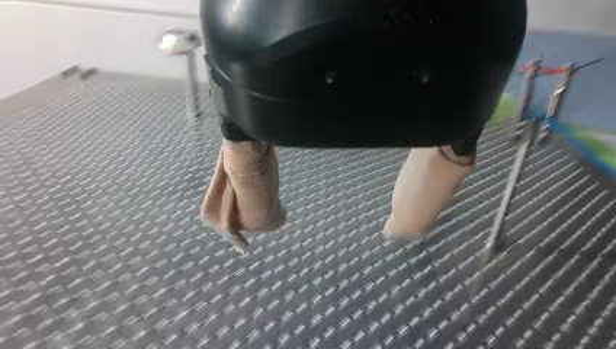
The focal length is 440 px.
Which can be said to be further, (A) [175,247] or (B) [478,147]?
(B) [478,147]

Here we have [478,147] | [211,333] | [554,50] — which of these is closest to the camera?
[211,333]

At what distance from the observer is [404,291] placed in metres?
0.340

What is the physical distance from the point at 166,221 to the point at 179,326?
12.3cm

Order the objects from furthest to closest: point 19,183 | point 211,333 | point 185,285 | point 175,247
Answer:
point 19,183 > point 175,247 > point 185,285 > point 211,333

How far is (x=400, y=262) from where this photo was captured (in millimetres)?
370

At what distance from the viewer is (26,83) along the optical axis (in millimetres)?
1226

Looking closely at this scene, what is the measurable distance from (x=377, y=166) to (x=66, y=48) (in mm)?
1020

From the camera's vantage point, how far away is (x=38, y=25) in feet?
3.712

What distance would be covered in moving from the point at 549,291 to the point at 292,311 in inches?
8.34

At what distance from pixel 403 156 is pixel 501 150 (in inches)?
5.92

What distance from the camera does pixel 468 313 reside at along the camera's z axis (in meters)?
0.329

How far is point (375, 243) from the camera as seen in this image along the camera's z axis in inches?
15.36

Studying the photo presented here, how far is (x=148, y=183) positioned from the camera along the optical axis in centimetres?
44.3

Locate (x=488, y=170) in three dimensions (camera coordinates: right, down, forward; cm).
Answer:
(21.6, -2.1, 54.3)

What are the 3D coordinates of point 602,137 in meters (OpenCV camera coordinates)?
(0.461, -0.081, 0.706)

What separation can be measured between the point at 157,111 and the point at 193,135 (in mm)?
97

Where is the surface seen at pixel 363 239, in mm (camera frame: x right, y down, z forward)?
(46, 46, 394)

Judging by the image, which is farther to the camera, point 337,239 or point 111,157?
point 111,157

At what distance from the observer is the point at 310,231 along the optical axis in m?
0.395

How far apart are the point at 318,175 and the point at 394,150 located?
0.131 meters

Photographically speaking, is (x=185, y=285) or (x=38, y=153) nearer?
(x=185, y=285)

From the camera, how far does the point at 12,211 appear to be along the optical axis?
39.3cm
